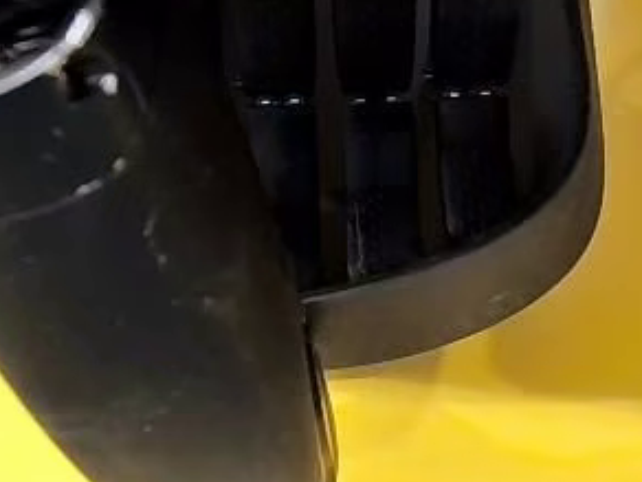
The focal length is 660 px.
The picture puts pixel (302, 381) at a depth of 7.6 cm.
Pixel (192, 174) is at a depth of 5.9 cm.
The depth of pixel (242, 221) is 6.5 cm.
